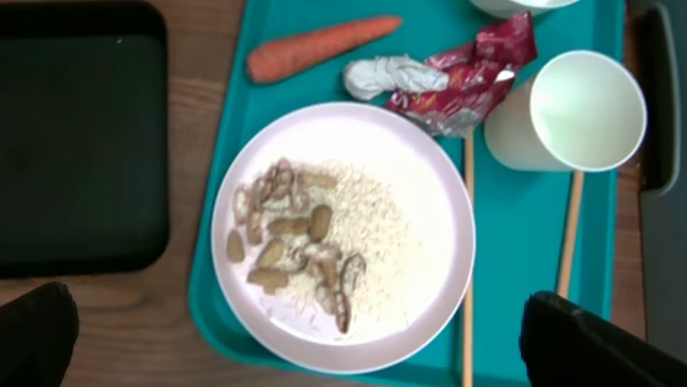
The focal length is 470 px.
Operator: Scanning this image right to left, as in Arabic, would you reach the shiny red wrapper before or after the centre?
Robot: before
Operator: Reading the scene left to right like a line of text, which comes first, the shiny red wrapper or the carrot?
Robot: the carrot
